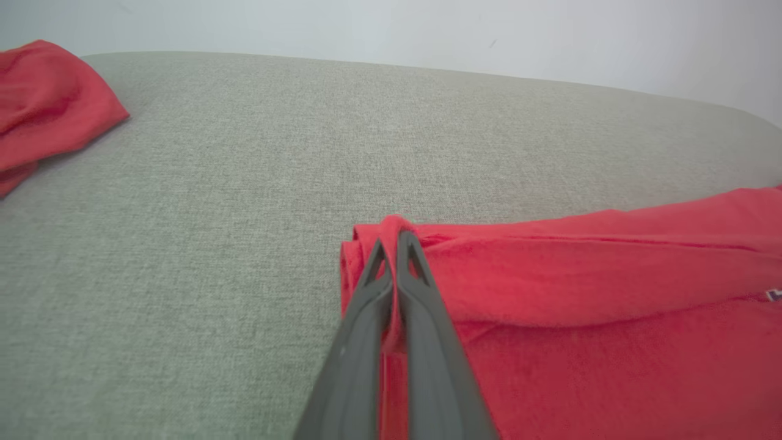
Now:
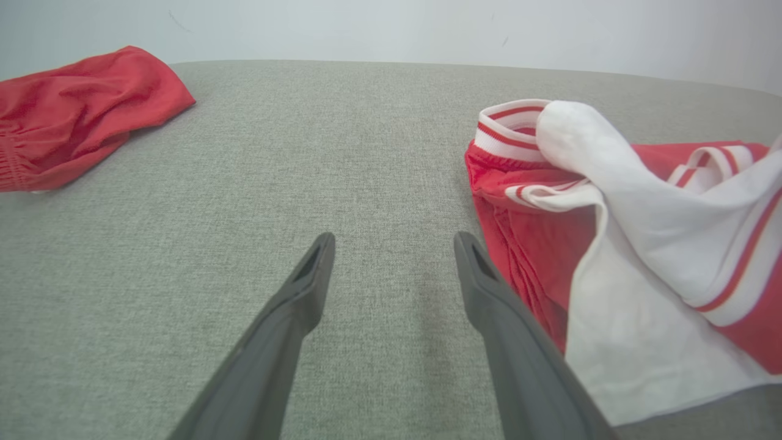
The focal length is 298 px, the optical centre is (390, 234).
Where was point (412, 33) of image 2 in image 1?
[394, 28]
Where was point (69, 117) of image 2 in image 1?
out of view
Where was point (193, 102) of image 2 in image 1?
[125, 117]
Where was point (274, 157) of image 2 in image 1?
[229, 202]
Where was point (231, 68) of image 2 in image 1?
[180, 65]
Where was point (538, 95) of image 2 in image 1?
[539, 117]
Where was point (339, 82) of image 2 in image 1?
[313, 92]
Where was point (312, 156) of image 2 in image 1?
[280, 202]
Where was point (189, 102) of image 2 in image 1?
[119, 117]
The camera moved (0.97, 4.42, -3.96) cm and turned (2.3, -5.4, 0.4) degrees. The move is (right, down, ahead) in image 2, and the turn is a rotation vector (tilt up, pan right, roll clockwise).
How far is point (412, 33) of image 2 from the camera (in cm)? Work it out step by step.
In image 1: (394, 28)
Lens distortion: small
Corrected for the turn = (394, 28) rotated by (-2.3, 5.4, -0.4) degrees = (420, 44)
Disparity in y = 44 - 33 = 11 px
Pixels from centre = 44 - 234 = -190 px
Depth = (focal length * move down - pixels from centre * move ahead) / disparity = (298 * 4.42 - (-190) * (-3.96)) / 11 = (1317.16 - 752.4) / 11 = 564.76 / 11 = 51.3 cm
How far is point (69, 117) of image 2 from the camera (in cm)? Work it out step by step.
In image 1: out of view, so can't triangulate
Estimated depth ~ 19.6 cm
